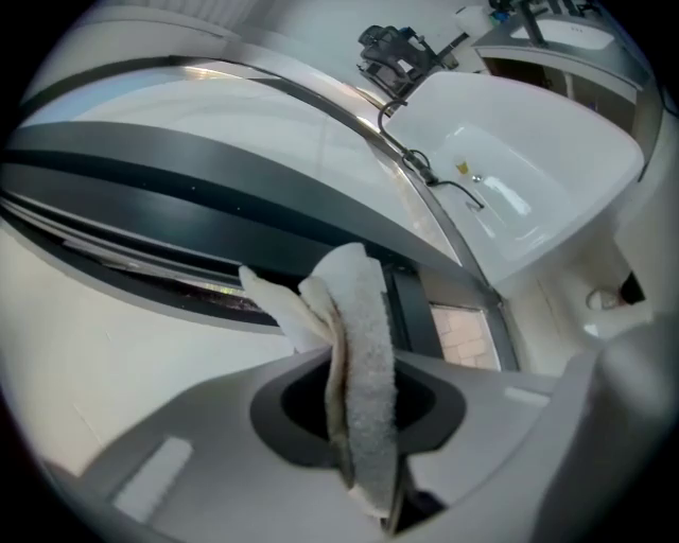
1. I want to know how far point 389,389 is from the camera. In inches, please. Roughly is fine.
Approximately 3 in.
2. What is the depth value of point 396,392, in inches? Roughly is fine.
I'd say 3 in.
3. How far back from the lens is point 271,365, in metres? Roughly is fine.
Somewhere near 0.07 m.
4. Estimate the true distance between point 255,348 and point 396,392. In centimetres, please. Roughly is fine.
That's roughly 14 cm.
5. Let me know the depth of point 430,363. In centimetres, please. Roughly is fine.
Its depth is about 7 cm.
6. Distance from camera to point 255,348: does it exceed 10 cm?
yes
